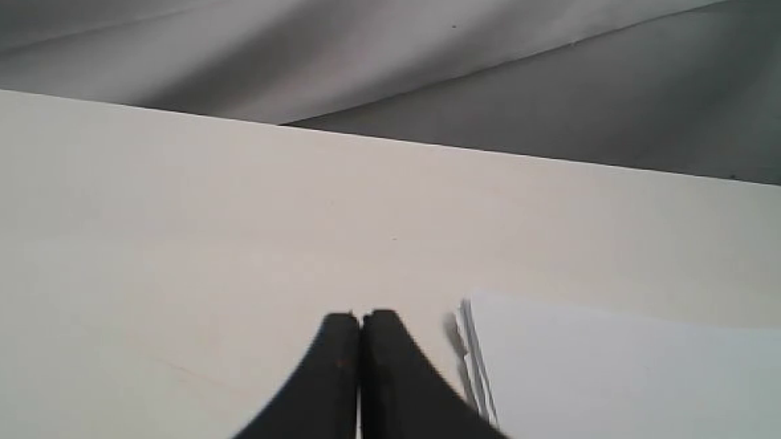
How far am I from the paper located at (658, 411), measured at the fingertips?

Roughly 35.1 cm

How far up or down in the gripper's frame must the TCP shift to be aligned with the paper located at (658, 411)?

18.5 cm down

